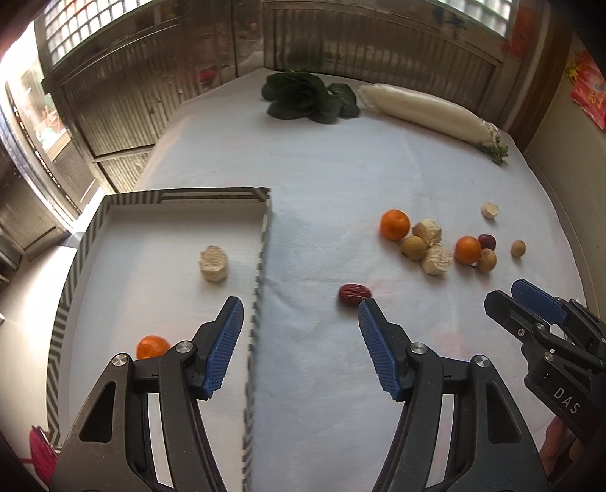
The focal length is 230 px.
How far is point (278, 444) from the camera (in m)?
0.134
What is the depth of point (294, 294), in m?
0.202
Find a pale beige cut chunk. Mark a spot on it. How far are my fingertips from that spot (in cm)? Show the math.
Where the fingertips would meet: pixel (299, 308), depth ~ 13.1 cm
Pale beige cut chunk: pixel (213, 263), depth ~ 19.3 cm
Forward = object depth - fingertip depth = 19.3 - 13.1 = 6.2 cm
Right of the fingertips ~ -7.5 cm
Down from the fingertips ~ -2.1 cm
Straight-line distance = sqrt(forward**2 + right**2 + down**2) = sqrt(6.2**2 + (-7.5)**2 + (-2.1)**2) = 10.0 cm
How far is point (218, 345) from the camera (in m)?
0.081
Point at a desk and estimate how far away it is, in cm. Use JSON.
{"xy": [341, 182], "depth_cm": 27.4}
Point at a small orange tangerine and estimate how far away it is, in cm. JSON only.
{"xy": [152, 346], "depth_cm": 14.4}
